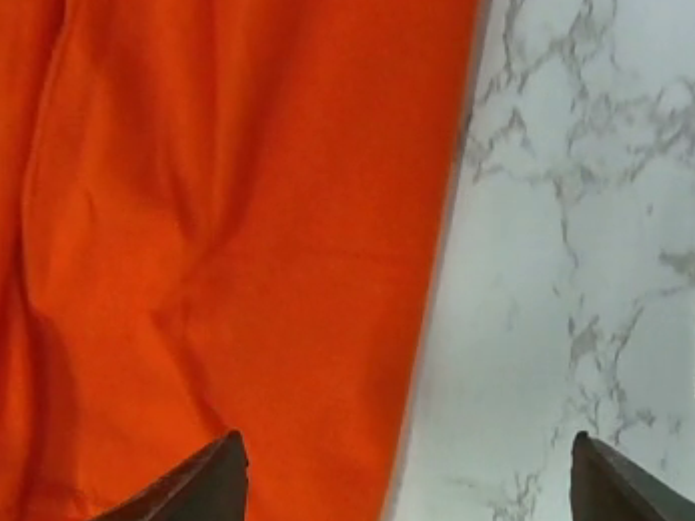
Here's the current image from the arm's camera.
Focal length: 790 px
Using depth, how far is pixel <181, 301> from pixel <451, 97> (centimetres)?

About 8.4 centimetres.

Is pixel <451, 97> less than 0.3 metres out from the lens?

Yes.

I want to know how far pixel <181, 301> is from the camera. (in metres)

About 0.203 metres.

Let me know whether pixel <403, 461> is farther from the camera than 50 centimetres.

No.

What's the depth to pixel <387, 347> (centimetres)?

About 18.9 centimetres.

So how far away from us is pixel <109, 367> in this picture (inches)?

About 8.4 inches.

